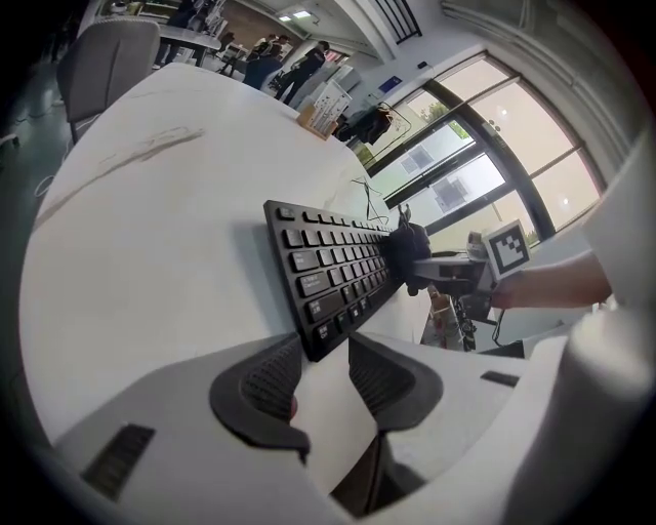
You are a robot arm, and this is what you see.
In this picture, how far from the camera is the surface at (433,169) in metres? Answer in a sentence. The distance from the camera to the surface at (433,169) is 2.135 m.
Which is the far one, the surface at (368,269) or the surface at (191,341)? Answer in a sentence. Of the two, the surface at (368,269) and the surface at (191,341), the farther is the surface at (368,269).
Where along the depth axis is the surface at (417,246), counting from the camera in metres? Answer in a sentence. Measured from the camera, the surface at (417,246) is 0.250 m away.
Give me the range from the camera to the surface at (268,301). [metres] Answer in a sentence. The range from the camera to the surface at (268,301) is 0.104 m.
